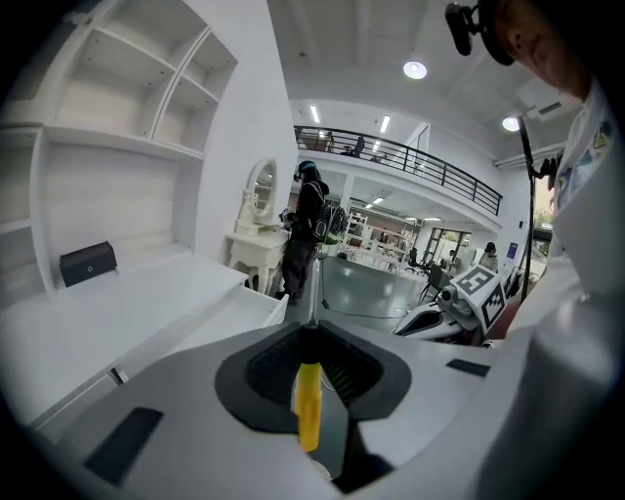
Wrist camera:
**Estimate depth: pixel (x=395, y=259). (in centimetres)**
Its depth is about 426.4 cm.

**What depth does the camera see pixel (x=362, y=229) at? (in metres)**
Approximately 4.644 m.

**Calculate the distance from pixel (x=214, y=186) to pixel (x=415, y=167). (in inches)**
About 186.9 in, straight-line.

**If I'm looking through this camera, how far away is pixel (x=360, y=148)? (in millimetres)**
It's 3636 mm away.

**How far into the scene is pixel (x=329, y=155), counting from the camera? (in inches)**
I'd estimate 140.1 in.

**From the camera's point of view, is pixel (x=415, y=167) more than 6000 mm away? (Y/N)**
N

